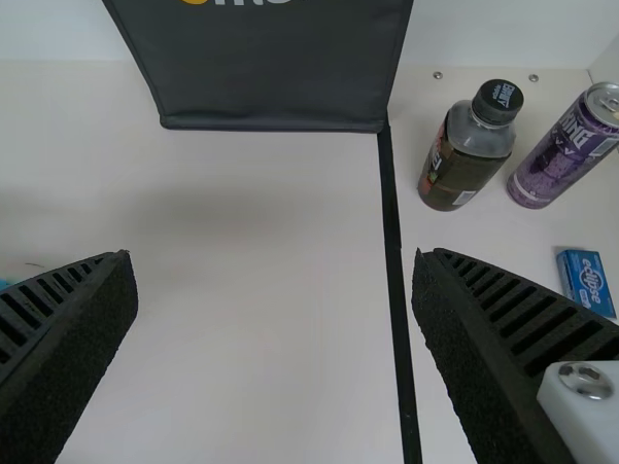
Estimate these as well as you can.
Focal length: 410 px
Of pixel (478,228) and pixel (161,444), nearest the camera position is pixel (161,444).
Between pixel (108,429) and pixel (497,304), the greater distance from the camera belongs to pixel (108,429).
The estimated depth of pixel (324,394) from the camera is 0.404 meters.
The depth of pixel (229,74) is 0.454 meters.
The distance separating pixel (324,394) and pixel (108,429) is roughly 0.214 meters.
